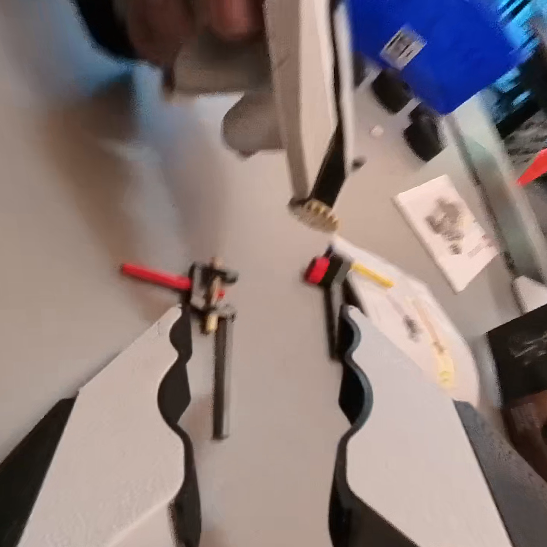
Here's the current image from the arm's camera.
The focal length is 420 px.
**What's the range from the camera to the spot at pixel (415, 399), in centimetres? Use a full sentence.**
From the viewpoint of this photo, the spot at pixel (415, 399) is 8.8 centimetres away.

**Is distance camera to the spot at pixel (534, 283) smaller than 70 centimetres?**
yes

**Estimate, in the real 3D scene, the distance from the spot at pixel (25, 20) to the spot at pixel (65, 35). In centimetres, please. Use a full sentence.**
The distance of the spot at pixel (25, 20) from the spot at pixel (65, 35) is about 1.8 centimetres.

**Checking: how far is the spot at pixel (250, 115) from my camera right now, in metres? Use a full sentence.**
The camera is separated from the spot at pixel (250, 115) by 0.206 metres.

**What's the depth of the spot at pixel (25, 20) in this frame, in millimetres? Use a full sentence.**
The distance from the camera to the spot at pixel (25, 20) is 230 millimetres.

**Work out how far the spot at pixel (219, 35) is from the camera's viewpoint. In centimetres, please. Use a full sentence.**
Seen from the camera, the spot at pixel (219, 35) lies at a depth of 16.8 centimetres.

